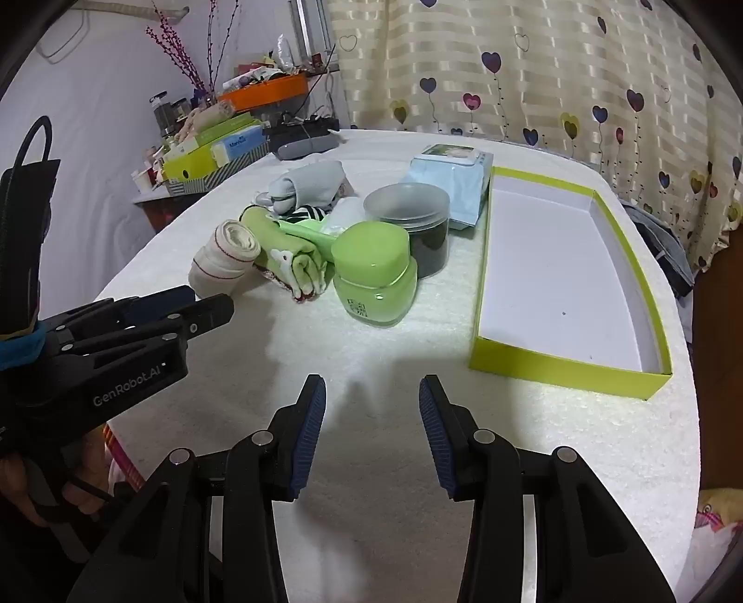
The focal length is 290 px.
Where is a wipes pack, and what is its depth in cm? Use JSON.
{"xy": [460, 170], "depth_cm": 24.1}
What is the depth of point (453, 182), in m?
0.241
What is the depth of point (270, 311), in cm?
23.3
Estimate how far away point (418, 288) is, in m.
0.228
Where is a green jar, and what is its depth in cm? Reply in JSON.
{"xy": [375, 279], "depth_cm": 17.4}
